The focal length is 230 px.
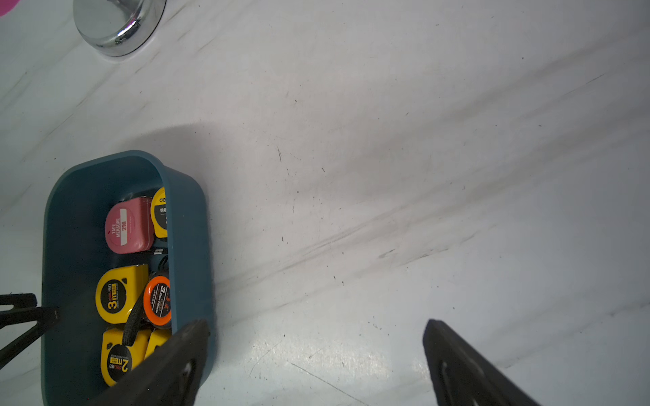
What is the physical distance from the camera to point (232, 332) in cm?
24.7

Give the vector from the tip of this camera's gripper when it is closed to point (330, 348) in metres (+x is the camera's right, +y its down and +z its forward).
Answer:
(0.014, 0.081, 0.126)

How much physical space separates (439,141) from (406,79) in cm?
6.7

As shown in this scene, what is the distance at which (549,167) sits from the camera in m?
0.191

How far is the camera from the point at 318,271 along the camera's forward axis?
9.06 inches

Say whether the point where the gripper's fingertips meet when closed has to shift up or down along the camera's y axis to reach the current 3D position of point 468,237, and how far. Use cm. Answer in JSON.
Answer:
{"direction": "up", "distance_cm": 2.2}

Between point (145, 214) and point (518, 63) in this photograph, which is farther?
point (145, 214)

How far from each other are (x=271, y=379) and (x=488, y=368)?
0.226m

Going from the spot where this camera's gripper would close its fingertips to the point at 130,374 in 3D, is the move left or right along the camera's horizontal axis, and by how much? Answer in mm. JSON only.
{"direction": "left", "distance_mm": 54}

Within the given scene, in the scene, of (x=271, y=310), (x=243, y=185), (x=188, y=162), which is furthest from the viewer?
(x=188, y=162)

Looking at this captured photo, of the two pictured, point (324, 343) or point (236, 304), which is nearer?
point (324, 343)

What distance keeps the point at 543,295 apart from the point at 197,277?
0.312m

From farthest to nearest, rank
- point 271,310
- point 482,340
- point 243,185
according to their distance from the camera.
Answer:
point 243,185 → point 271,310 → point 482,340

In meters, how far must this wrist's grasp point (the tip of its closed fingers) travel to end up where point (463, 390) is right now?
0.053

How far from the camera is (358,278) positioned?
0.220m

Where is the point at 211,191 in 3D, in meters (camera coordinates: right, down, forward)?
(-0.123, -0.013, 0.269)

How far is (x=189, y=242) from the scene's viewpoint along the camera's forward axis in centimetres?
23.1

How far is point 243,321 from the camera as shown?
245 mm

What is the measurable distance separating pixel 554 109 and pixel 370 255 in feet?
0.642

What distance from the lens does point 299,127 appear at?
0.249 m

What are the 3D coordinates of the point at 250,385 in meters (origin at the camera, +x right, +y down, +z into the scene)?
(-0.067, 0.177, 0.237)

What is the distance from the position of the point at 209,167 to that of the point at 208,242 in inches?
3.25

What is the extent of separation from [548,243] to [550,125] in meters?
0.094

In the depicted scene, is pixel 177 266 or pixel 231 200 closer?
pixel 177 266

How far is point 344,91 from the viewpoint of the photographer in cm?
24.0

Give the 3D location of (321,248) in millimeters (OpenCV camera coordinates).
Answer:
(6, 43, 231)

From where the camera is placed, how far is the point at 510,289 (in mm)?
190
